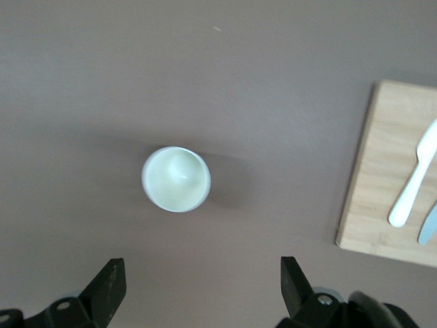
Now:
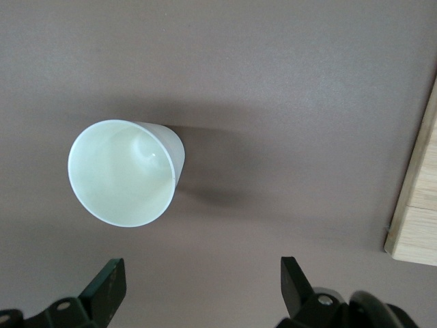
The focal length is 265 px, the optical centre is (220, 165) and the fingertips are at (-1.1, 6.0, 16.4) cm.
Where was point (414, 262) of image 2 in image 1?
[354, 250]
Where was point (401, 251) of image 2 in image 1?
[345, 243]
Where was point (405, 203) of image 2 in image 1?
[347, 210]
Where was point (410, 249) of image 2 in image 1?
[351, 242]
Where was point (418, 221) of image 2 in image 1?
[355, 222]
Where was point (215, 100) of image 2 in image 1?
[227, 137]
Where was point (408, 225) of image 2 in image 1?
[349, 225]
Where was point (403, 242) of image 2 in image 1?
[346, 237]
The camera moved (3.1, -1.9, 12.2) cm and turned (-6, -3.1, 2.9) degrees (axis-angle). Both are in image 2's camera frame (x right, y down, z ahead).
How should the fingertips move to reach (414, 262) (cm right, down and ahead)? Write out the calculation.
Match in image 1: (354, 250)
Lens distortion: small
Without the rotation = (354, 250) rotated by (6, 3.1, -2.9) degrees = (372, 215)
Parallax in y = 215 − 262 = -47 px
Pixels from centre = 215 − 165 = 50 px
Depth = (focal length × move down − pixels from centre × move ahead) / parallax = (265 × (-1.9) − 50 × 12.2) / (-47) = (-503.5 − 610) / (-47) = -1113.5 / (-47) = 23.7 cm
Right of the camera ≈ 17.7 cm
Down from the camera ≈ 8.7 cm
From the fingertips = (right, down, depth) − fingertips = (17.7, 8.7, 23.7) − (-1.1, 6.0, 16.4) = (18.8, 2.7, 7.3) cm
Is that point where the fingertips would close? no
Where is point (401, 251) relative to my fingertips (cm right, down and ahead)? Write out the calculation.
Match in image 1: (345, 243)
Lens distortion: small
Without the rotation = (345, 243) rotated by (6, 3.1, -2.9) degrees = (363, 209)
Parallax in y = 209 − 251 = -42 px
Pixels from centre = 209 − 165 = 44 px
Depth = (focal length × move down − pixels from centre × move ahead) / parallax = (265 × (-1.9) − 44 × 12.2) / (-42) = (-503.5 − 536.8) / (-42) = -1040.3 / (-42) = 24.8 cm
Right of the camera ≈ 17.2 cm
Down from the camera ≈ 8.2 cm
From the fingertips = (right, down, depth) − fingertips = (17.2, 8.2, 24.8) − (-1.1, 6.0, 16.4) = (18.3, 2.2, 8.4) cm
Is that point where the fingertips would close? no
